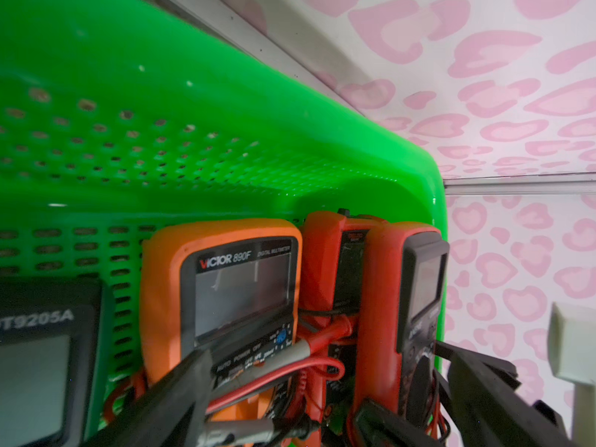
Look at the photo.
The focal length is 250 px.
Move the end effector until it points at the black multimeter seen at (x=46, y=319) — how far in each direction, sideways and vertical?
98 mm to the left / 22 mm up.
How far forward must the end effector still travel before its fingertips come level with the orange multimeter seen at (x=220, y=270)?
About 28 mm.
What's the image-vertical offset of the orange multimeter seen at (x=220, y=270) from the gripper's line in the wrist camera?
20 mm up.
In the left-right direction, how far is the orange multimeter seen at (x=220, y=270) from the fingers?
49 mm to the left.
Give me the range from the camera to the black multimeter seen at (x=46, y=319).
About 86 mm.
